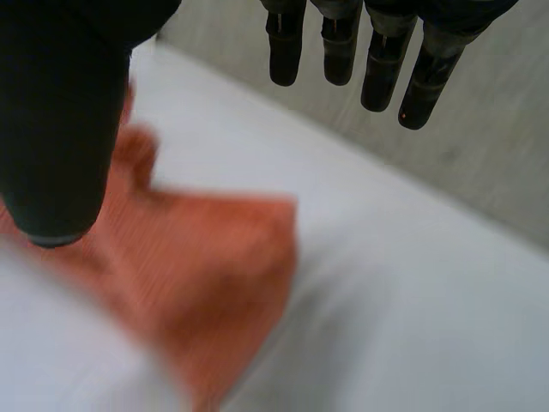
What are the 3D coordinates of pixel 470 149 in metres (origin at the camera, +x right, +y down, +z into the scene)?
(0.323, -0.087, 0.544)

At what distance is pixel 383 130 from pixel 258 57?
0.323m

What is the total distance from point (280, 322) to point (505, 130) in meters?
0.482

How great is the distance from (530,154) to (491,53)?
0.160m

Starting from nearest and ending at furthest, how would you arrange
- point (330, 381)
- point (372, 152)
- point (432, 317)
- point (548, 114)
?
point (330, 381) → point (432, 317) → point (548, 114) → point (372, 152)

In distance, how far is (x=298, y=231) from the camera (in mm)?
342

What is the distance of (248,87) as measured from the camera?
2.516 ft

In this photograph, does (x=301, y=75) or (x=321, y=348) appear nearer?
(x=321, y=348)

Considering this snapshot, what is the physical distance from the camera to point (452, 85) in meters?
0.535

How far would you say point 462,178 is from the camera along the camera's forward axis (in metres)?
0.562

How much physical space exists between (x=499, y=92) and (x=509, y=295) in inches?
12.21

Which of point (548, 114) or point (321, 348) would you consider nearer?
point (321, 348)

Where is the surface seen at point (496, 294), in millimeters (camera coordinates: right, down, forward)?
(241, 98, 359)

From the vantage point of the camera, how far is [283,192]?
39.7cm

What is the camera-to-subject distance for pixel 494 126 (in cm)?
51.6

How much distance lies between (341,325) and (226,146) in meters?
0.287

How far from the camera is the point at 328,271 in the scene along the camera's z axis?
30.3 centimetres

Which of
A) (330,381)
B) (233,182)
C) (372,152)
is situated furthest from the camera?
(372,152)

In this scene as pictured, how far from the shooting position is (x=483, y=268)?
1.313 ft

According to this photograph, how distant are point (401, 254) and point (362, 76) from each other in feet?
1.244

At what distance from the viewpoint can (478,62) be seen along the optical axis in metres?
0.507

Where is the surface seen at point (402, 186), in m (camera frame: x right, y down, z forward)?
(0.212, -0.027, 0.545)

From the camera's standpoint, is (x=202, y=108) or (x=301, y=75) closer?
(x=202, y=108)
